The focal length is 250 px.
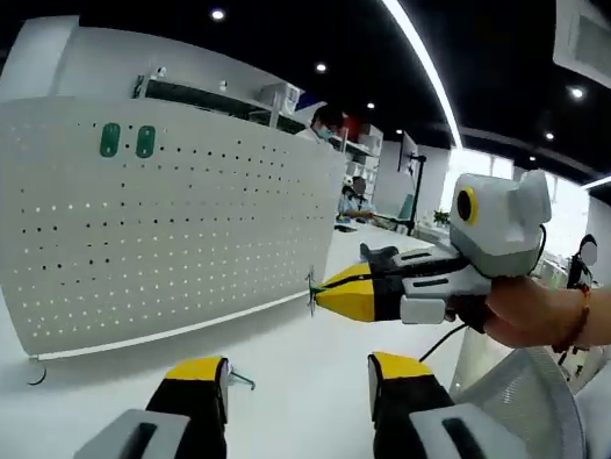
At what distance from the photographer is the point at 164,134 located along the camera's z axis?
11.06 inches

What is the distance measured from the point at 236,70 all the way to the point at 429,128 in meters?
4.251

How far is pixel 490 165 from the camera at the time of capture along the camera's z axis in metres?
4.368

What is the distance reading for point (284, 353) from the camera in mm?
385

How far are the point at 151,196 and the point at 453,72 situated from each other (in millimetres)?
3858

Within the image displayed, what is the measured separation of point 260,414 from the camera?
0.248m

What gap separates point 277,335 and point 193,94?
8.152 ft

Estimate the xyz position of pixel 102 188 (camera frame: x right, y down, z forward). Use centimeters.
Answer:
(-25.9, -5.7, 23.4)

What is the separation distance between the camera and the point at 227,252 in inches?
16.46

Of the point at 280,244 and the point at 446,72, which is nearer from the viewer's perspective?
the point at 280,244

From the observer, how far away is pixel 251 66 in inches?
109.29

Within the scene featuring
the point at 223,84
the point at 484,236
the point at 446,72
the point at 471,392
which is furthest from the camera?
the point at 446,72

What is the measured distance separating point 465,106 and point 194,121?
15.432ft

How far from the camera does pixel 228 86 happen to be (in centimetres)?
264.8

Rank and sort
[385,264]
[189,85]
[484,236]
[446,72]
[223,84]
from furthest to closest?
[446,72]
[223,84]
[189,85]
[385,264]
[484,236]

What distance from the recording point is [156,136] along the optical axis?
0.273m

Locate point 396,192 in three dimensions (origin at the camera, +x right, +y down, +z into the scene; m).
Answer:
(2.074, -0.858, 5.292)

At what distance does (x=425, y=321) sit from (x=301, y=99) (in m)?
4.180

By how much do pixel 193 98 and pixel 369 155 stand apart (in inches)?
141.43

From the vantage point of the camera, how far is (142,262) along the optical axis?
30.1 centimetres

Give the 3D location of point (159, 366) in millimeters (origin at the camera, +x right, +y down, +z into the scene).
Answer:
(-219, 204, 280)

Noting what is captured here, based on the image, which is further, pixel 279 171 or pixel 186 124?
pixel 279 171

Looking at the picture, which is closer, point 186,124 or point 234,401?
point 234,401
